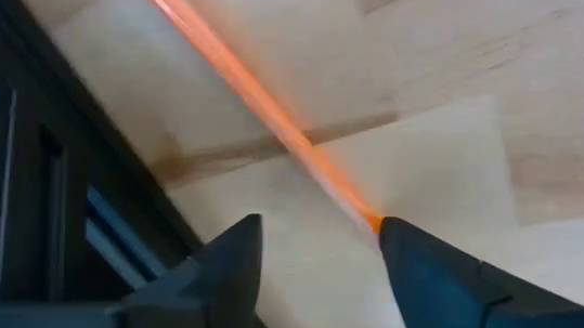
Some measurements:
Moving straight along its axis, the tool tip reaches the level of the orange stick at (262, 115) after 0.9 centimeters.
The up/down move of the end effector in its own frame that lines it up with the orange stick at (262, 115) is 3.5 centimeters up.
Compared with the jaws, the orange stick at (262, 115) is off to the left.
